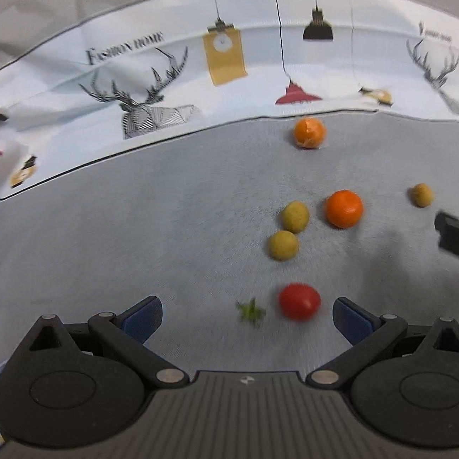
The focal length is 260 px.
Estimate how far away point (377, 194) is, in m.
0.268
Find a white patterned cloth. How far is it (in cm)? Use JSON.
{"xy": [171, 80], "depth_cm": 36.3}
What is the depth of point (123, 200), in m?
0.276
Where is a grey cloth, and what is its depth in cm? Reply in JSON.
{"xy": [150, 229], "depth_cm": 25.5}
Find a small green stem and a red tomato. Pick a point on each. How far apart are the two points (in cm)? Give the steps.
Small green stem: at (251, 312), depth ≈ 21.0 cm
Red tomato: at (299, 301), depth ≈ 19.6 cm
Difference across the image ≈ 3.8 cm
Depth difference = 21.0 − 19.6 = 1.4 cm
Distance = √(difference across the image² + depth difference²) = √(3.8² + 1.4²) = 4.0 cm
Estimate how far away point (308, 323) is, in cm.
20.2
